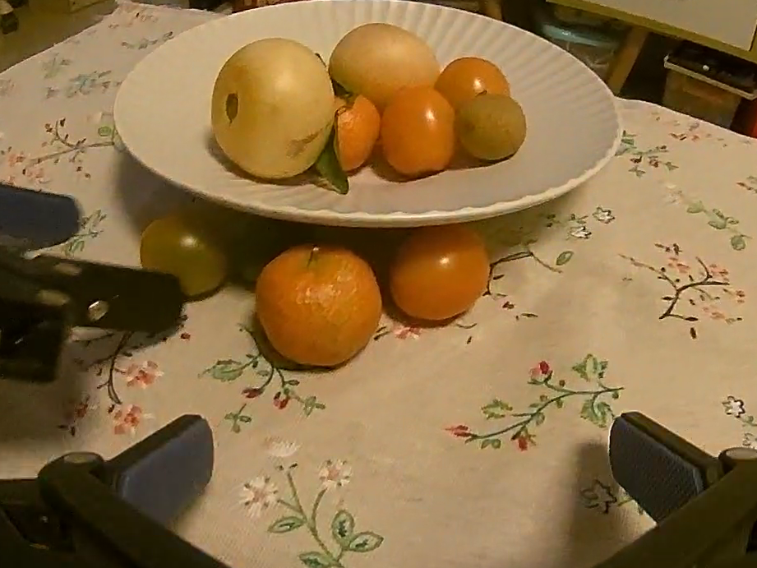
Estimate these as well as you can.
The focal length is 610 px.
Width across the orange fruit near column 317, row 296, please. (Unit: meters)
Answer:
About 0.037 meters.
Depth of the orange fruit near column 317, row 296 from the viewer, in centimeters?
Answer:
It's about 17.1 centimeters away.
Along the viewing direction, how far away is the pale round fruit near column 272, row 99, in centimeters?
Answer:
That's 19.5 centimeters.
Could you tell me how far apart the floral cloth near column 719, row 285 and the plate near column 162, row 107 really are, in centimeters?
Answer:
About 24.2 centimeters, straight-line.
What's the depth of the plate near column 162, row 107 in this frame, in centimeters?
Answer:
About 23.9 centimeters.
